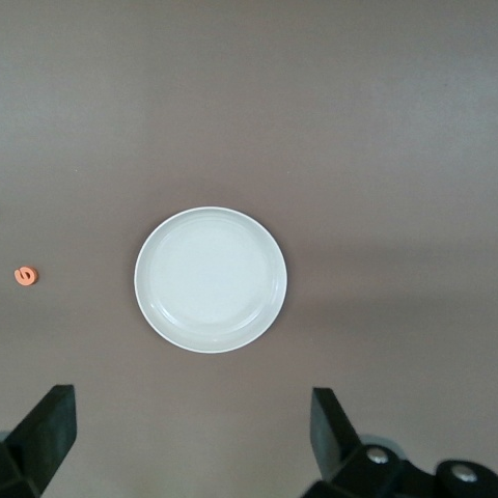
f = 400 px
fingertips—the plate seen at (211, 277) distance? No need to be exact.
38cm
